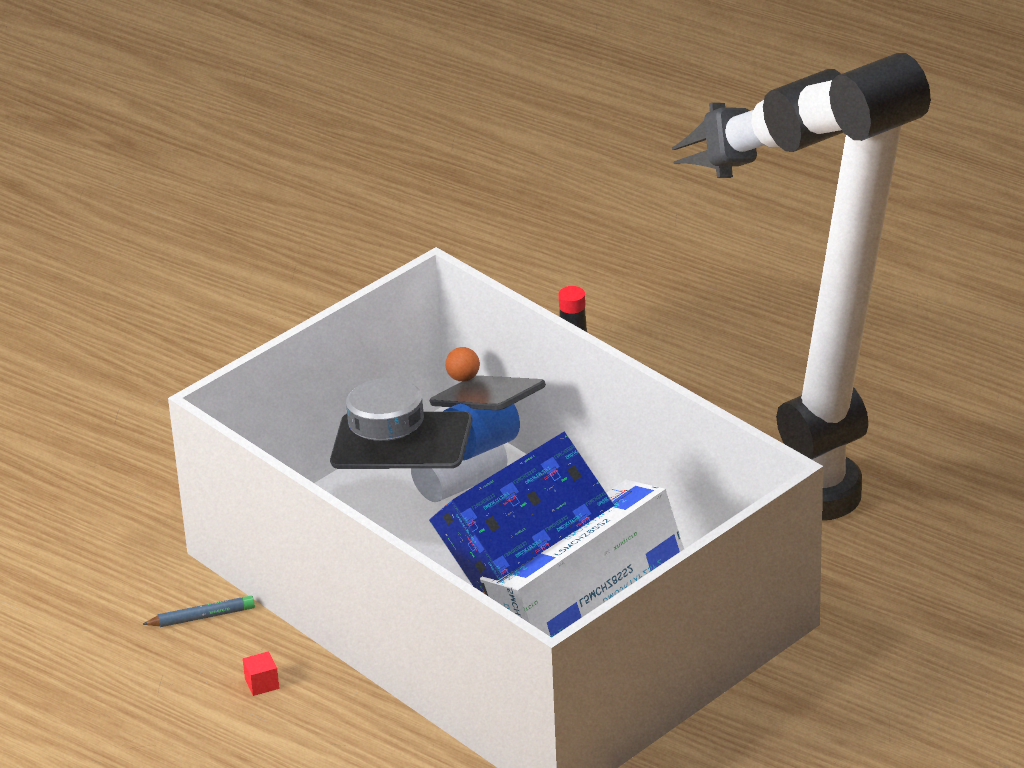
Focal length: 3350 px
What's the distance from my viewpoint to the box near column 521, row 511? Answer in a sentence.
The distance between the camera and the box near column 521, row 511 comes out to 3.50 m.

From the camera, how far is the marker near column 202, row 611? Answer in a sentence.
The marker near column 202, row 611 has a depth from the camera of 3.69 m.

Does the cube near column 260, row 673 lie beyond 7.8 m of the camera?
nope

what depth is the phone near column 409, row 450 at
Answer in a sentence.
From the lens, the phone near column 409, row 450 is about 3.72 m away.

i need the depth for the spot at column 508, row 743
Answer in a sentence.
The spot at column 508, row 743 is at a depth of 3.45 m.

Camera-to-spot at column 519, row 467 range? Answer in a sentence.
The spot at column 519, row 467 lies at roughly 3.52 m from the camera.

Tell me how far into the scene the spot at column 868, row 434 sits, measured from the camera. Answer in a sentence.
The range from the camera to the spot at column 868, row 434 is 3.92 m.

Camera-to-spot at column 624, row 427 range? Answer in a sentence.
The camera depth at the spot at column 624, row 427 is 3.74 m.

